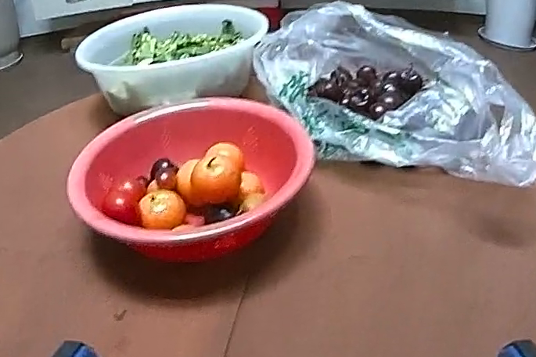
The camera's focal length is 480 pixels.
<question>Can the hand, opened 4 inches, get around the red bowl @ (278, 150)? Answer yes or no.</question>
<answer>no</answer>
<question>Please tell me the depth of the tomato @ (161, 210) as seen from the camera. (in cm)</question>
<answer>36 centimeters from the camera.</answer>
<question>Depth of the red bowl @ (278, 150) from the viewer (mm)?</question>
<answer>403 millimeters from the camera.</answer>
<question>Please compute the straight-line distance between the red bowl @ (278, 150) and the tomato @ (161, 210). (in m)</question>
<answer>It comes to 0.11 meters.</answer>
